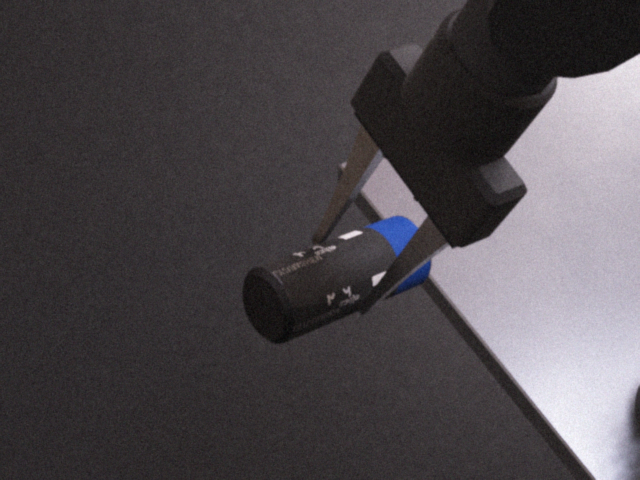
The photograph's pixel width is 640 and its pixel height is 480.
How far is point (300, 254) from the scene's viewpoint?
0.784 meters

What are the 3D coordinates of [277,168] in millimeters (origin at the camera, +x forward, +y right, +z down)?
(1956, -70, -119)

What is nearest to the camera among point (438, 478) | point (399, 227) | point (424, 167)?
point (424, 167)

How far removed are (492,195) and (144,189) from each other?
1.327 m

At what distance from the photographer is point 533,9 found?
56.0 centimetres

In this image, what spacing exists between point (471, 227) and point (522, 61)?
0.118 metres

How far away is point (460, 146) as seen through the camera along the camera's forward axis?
649 mm

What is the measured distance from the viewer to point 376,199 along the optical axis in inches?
41.33

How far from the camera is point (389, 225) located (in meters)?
0.825

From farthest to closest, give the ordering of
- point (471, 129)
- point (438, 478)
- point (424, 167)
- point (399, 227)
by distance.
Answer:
1. point (438, 478)
2. point (399, 227)
3. point (424, 167)
4. point (471, 129)

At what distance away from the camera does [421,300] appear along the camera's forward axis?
1829 millimetres

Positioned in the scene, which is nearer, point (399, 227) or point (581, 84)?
point (399, 227)

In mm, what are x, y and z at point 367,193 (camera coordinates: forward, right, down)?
(1053, 42, -41)

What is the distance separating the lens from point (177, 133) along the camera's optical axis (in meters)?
1.990

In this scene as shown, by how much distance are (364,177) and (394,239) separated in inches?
2.84

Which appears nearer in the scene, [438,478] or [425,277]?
[425,277]

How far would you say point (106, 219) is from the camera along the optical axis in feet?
6.217

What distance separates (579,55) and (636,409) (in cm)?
43.8

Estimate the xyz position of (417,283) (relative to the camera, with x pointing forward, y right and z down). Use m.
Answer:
(0.834, 0.069, 0.031)

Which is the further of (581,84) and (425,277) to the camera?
(581,84)

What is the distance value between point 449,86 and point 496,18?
0.067 meters

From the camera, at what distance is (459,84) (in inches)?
24.52

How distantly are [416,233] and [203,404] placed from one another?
41.48 inches
